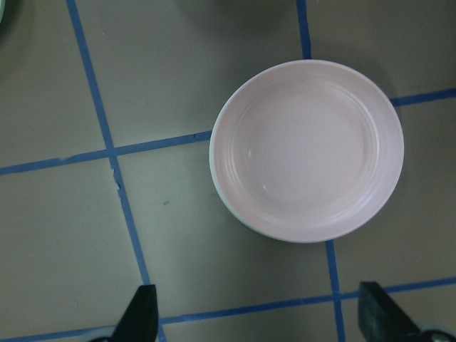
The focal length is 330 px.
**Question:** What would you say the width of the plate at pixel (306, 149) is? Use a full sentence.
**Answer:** The physical width of the plate at pixel (306, 149) comes out to 8.3 inches.

